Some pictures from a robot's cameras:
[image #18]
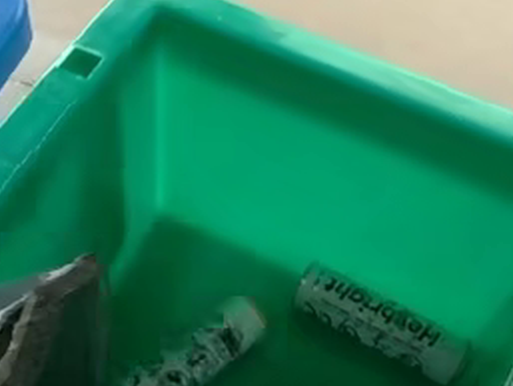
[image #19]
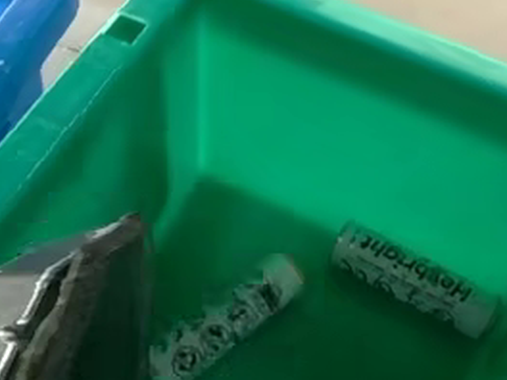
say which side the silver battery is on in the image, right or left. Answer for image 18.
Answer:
Right.
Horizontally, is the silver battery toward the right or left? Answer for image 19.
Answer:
Right.
